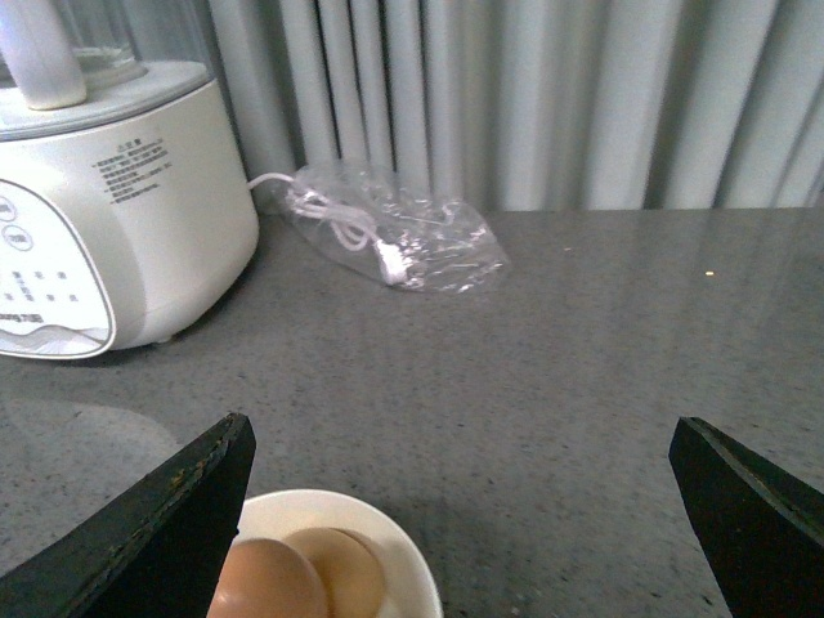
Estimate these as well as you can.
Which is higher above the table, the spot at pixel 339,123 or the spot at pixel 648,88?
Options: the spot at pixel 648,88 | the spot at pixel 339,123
the spot at pixel 648,88
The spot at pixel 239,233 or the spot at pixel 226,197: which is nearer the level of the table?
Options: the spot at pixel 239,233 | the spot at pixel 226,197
the spot at pixel 239,233
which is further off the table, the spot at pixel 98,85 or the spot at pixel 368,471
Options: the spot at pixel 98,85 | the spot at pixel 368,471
the spot at pixel 98,85
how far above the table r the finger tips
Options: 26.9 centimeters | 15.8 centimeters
15.8 centimeters
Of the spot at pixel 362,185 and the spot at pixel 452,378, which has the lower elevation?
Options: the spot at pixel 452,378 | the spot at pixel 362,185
the spot at pixel 452,378
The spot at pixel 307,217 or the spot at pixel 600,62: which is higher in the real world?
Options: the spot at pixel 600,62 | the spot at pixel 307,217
the spot at pixel 600,62
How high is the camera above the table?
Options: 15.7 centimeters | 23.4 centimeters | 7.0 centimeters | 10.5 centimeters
23.4 centimeters
